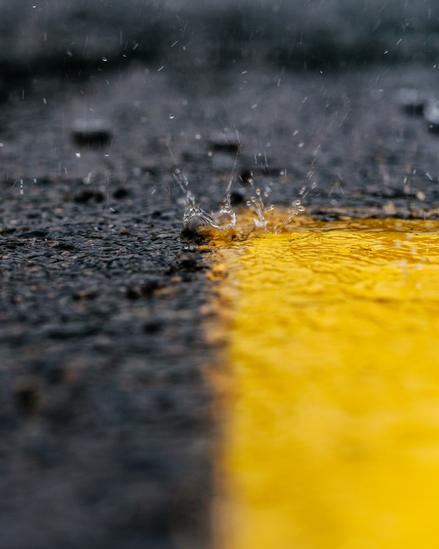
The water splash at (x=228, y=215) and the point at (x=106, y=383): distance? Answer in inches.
2.7 inches
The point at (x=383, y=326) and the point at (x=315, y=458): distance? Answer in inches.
1.3 inches
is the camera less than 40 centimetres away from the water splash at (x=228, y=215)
yes
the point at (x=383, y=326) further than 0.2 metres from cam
no
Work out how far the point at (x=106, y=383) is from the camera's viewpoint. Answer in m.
0.147 metres
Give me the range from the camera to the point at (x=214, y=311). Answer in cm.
16.3 centimetres
